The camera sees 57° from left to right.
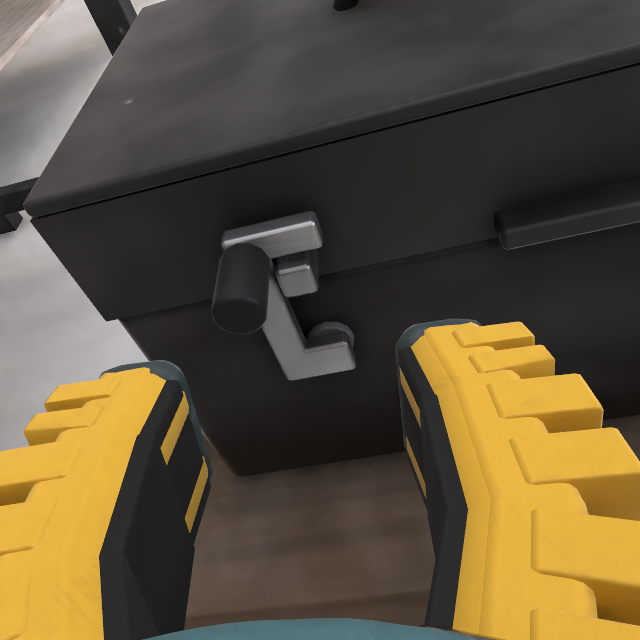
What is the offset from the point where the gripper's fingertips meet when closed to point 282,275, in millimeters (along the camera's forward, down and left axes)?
(67, -37, 8)

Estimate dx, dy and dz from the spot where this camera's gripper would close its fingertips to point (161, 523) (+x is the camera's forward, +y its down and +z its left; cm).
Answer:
(-2.1, 1.0, 2.2)

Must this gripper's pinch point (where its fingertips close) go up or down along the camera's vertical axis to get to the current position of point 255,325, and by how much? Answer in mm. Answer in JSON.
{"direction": "up", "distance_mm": 21}

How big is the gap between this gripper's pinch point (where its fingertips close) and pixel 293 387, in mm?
136

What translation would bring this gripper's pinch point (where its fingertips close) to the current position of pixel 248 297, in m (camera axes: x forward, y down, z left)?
(0.046, -0.029, 0.016)

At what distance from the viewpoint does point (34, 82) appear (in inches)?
86.27

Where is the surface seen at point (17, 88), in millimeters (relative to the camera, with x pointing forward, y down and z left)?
(2196, -871, 1138)

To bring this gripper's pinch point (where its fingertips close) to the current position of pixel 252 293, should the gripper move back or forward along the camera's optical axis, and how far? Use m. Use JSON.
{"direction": "forward", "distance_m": 0.048}

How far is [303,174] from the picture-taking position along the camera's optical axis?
0.178 m

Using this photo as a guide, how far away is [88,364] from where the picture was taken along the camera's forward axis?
38.38 inches

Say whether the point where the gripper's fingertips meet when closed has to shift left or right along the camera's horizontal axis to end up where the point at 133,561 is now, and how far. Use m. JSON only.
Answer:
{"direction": "left", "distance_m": 0.021}

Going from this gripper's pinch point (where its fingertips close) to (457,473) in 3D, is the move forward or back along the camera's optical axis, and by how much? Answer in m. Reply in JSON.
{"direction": "back", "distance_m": 0.035}

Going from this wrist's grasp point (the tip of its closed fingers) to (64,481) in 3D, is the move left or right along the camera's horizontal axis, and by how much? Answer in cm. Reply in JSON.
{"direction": "left", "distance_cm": 3.4}

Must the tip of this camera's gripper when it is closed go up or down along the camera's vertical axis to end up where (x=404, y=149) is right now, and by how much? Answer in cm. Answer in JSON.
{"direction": "up", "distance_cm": 7.3}

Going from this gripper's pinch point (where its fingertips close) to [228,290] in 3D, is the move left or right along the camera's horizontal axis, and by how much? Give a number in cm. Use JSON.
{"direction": "left", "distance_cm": 2.1}

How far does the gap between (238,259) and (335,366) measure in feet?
0.222

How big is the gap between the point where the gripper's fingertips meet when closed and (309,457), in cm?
18.1

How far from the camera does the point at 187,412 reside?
11.7 cm

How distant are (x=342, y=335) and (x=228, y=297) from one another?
0.215 feet
